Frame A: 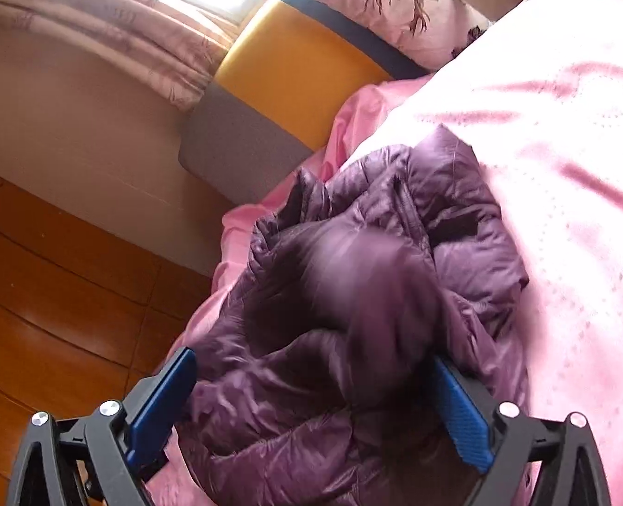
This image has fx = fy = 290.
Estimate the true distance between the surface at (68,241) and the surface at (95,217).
Approx. 0.24 m.

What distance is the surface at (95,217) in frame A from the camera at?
Approx. 1.39 m.

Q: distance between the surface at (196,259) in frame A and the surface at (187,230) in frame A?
Approx. 0.23 m.

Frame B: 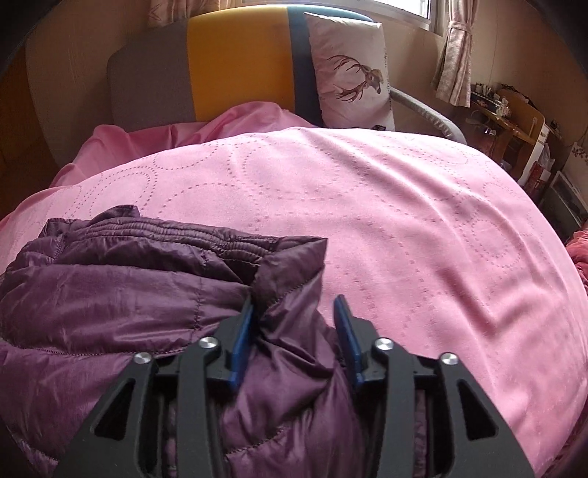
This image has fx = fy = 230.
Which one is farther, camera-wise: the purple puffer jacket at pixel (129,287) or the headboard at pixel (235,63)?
The headboard.

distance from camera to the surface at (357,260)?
Approx. 0.16 m.

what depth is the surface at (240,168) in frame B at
Approx. 0.24 m.

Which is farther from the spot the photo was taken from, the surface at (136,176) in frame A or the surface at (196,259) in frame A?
The surface at (196,259) in frame A.

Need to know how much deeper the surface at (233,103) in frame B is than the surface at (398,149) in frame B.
Approx. 0.42 m.

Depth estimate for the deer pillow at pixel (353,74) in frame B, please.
Approx. 0.58 m.

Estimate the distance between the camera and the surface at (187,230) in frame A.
Approx. 1.54 m.

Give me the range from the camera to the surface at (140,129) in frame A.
Approx. 1.11 m.

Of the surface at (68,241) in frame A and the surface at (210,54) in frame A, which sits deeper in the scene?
The surface at (68,241) in frame A.

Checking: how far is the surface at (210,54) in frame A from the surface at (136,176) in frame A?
Approx. 0.77 m.

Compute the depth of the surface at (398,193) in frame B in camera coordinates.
Approx. 0.21 m.

